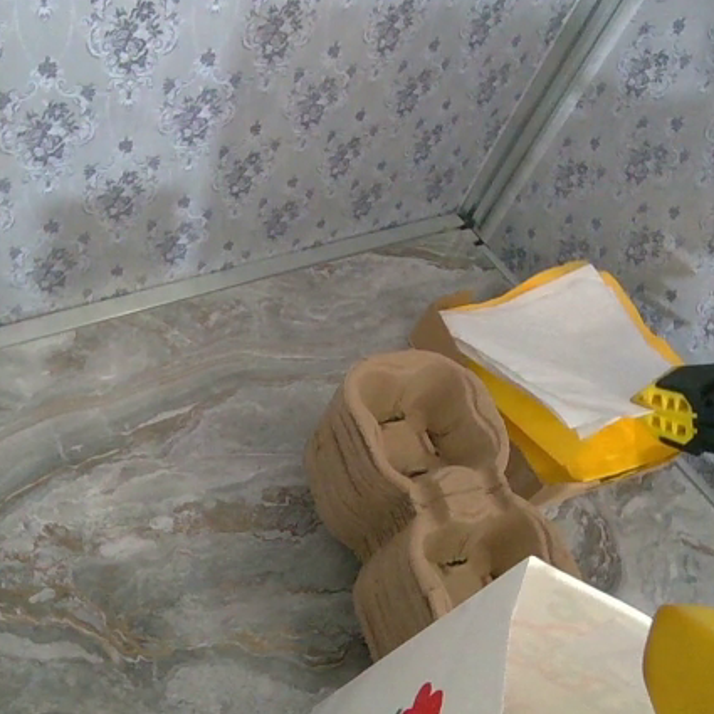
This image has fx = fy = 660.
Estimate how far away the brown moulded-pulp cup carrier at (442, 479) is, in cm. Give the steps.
Real size ≈ 13.4 cm
Endpoints: (328, 527), (508, 452)
Apparent size = √((508 - 328)² + (527 - 452)²) = 195 px
Depth = focal length × real size / apparent size = 660 × 13.4 / 195 = 45.4 cm
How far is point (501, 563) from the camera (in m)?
0.422
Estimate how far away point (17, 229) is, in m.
0.496
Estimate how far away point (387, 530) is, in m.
0.424
